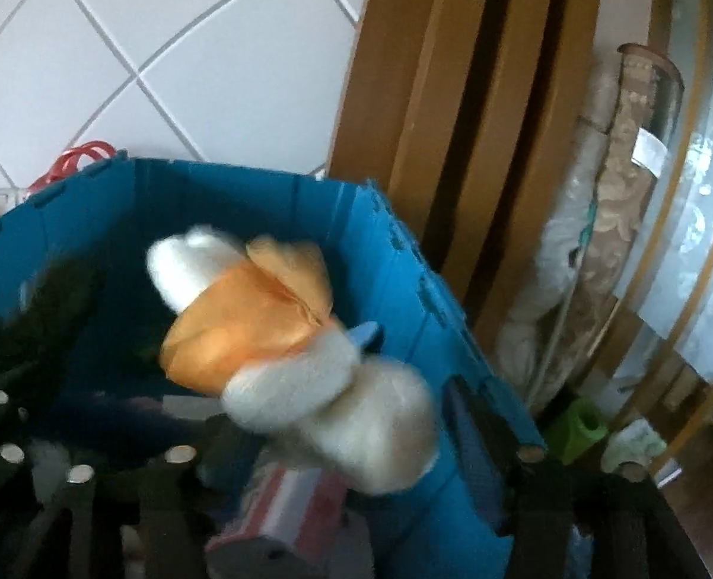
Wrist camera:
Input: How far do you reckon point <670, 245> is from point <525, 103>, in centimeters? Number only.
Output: 66.2
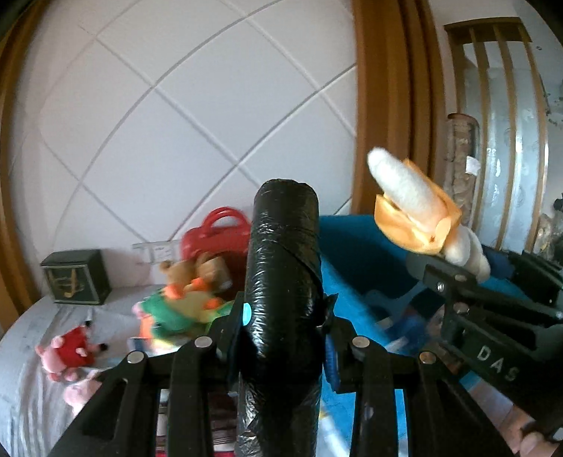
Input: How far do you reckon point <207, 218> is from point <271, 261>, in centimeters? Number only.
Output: 62.1
